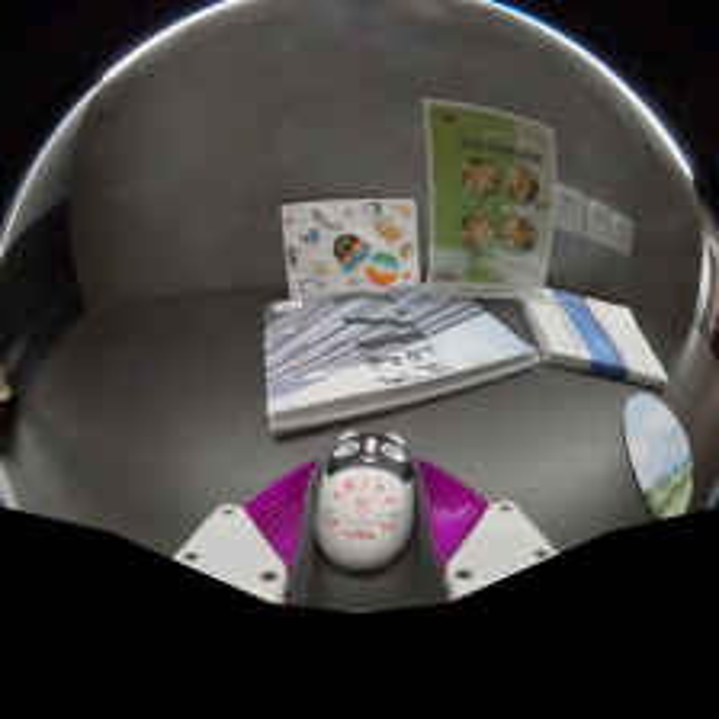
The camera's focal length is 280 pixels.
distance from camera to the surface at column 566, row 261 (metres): 0.432
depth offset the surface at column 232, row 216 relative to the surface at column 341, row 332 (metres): 0.077
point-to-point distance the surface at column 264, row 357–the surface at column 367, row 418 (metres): 0.149
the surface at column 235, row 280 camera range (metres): 0.483
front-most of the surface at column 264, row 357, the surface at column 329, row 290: surface at column 264, row 357
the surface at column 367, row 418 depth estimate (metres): 0.244
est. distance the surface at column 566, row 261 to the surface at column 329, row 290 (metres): 0.481
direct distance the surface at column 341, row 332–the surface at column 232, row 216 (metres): 0.305
